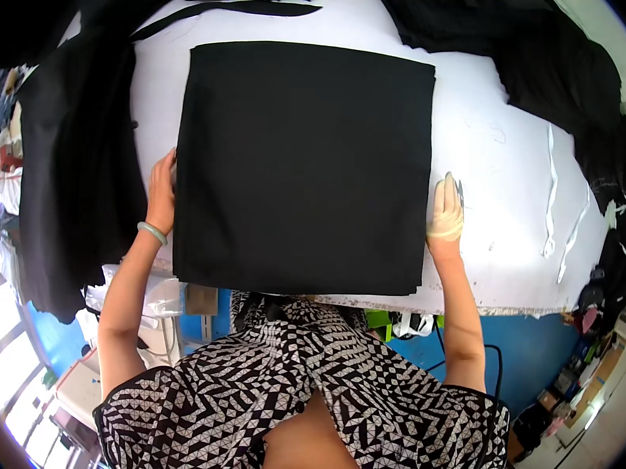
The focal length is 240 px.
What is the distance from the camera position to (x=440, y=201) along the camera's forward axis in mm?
396

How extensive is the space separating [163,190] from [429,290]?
2.021 ft

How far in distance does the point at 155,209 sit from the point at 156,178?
0.184 ft

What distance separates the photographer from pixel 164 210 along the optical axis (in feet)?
1.202

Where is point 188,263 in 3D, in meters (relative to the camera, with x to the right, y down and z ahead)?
(-0.241, 0.054, 0.416)

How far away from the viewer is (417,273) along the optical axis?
0.448 meters

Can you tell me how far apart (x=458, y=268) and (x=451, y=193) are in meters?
0.145

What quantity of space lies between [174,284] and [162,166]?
0.345 meters

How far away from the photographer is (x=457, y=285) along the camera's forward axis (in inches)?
14.79

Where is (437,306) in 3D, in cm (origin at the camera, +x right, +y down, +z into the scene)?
(32.4, 18.9, 54.8)

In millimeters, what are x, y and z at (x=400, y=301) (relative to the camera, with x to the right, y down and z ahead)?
(209, 161, 537)

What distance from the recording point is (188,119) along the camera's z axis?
36.3 cm

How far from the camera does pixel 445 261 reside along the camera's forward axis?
0.401 meters

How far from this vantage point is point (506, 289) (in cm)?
56.5

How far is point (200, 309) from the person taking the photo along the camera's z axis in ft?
4.424

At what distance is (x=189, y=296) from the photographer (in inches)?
49.87
